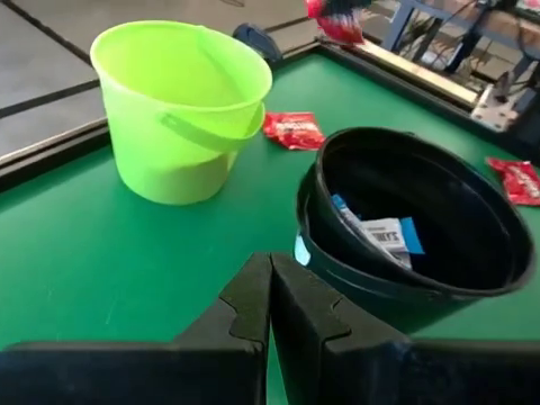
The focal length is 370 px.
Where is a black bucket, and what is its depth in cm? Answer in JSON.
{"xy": [416, 224], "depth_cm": 30.8}
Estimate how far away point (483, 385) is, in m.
0.036
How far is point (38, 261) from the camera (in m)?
0.276
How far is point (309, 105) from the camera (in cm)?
52.5
